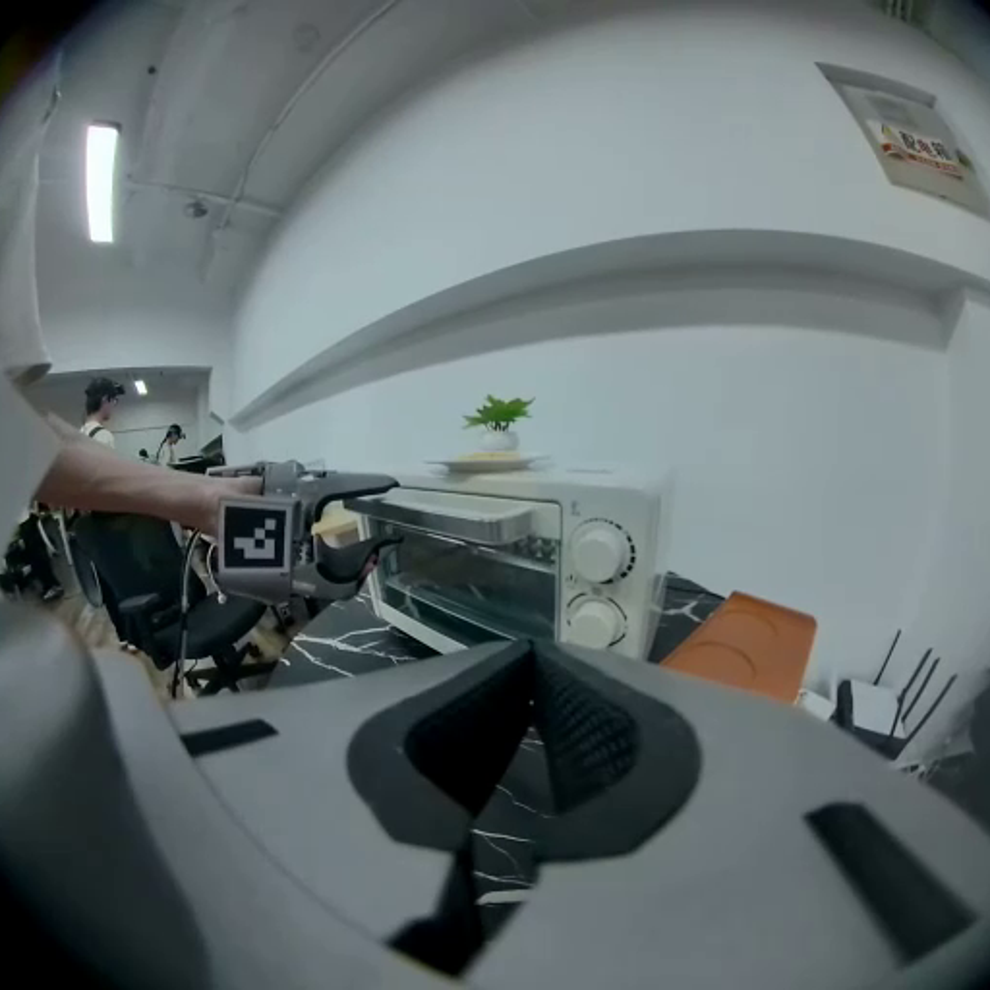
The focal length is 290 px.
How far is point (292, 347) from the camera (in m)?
1.241
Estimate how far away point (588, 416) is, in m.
0.777
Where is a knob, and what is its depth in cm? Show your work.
Pixel: (600, 550)
Edge pixels: (578, 572), (620, 529)
Size in pixels = √((620 − 578)² + (572 − 529)²) = 60 px
Actual size ≈ 4.5 cm
Depth = focal length × actual size / size in pixels = 290 × 4.5 / 60 = 21.8 cm
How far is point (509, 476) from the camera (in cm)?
26.3
